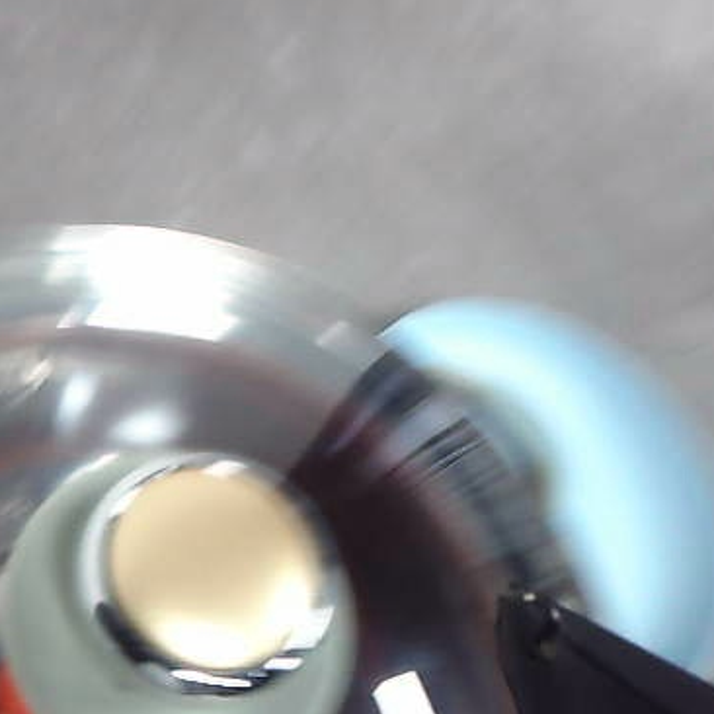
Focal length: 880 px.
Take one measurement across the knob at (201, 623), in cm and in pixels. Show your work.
Real size ≈ 7.2 cm
Edge pixels: (0, 623), (354, 623)
Apparent size = 354 - 0 = 354 px
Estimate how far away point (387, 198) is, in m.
0.497
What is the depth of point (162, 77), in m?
0.495
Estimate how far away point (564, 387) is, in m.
0.453
